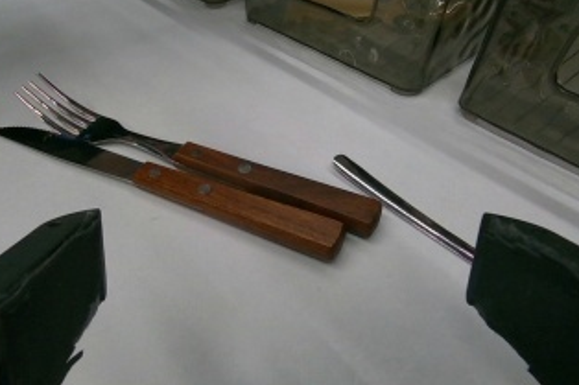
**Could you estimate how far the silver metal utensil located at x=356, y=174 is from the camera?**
19 centimetres.

